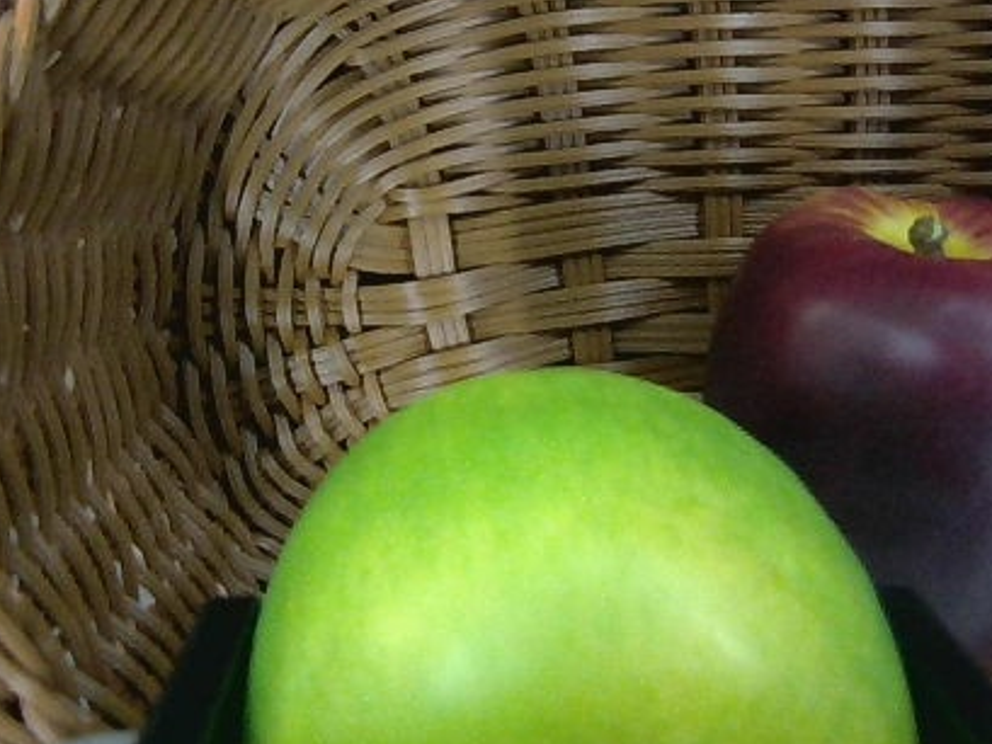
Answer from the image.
(1) In the eye-in-hand camera, how far vertically is the red apple seen at (942, 359) from the gripper's approach line?
Solution: up: 3.3 cm
(2) Operator check: the red apple seen at (942, 359) left or right of TCP?
Solution: right
(3) tcp to the red apple seen at (942, 359) along the approach axis, how far
Solution: roughly 2.7 cm
